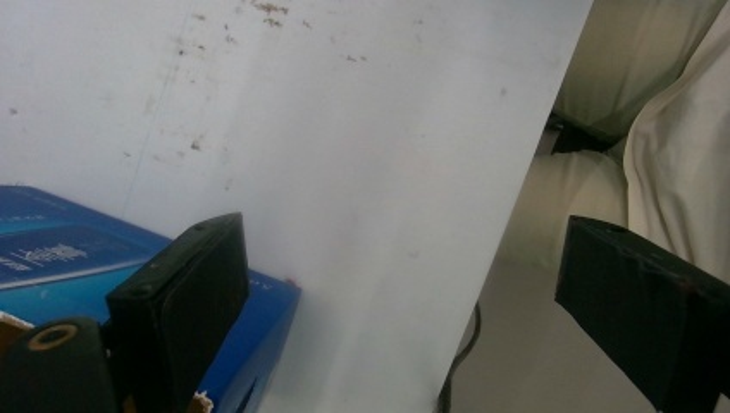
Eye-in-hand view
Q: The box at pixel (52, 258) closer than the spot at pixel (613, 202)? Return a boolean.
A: True
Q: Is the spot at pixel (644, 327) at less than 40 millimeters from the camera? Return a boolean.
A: False
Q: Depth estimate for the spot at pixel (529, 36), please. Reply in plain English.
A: Looking through the camera, the spot at pixel (529, 36) is about 286 millimeters away.
